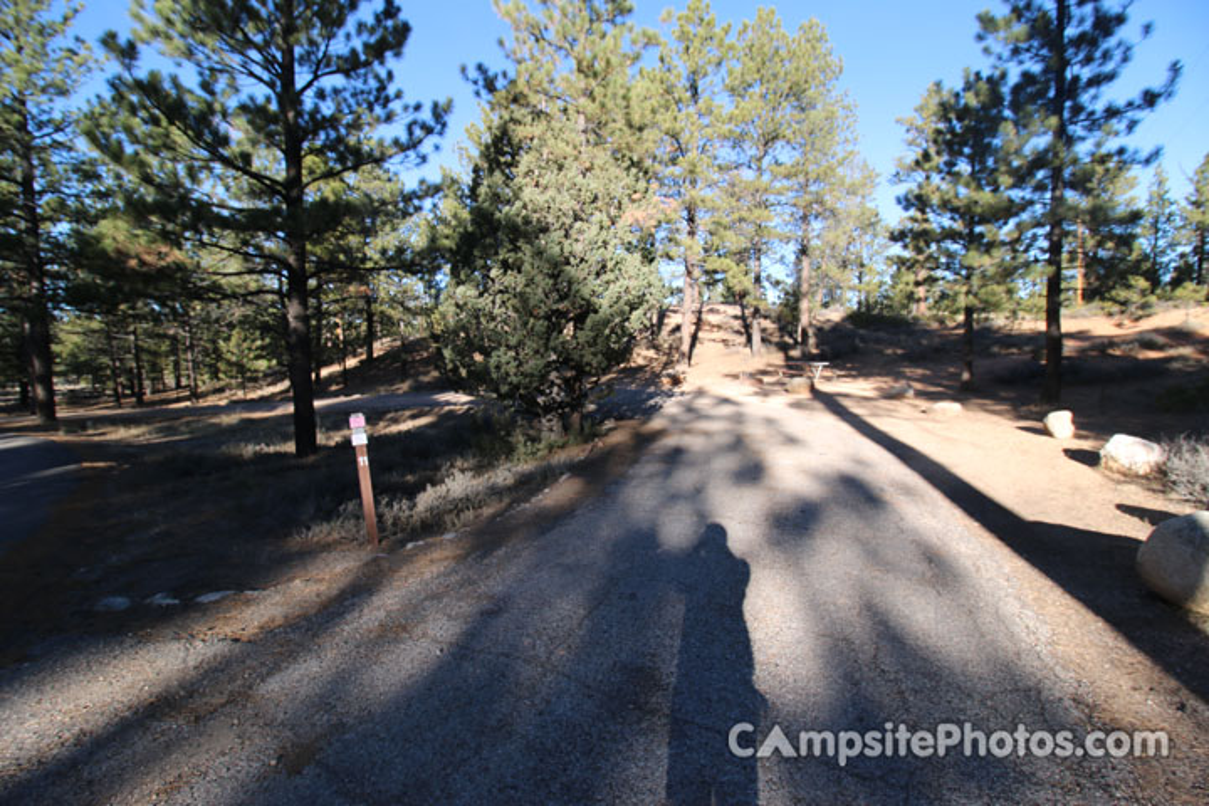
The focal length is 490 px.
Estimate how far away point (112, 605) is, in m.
4.043
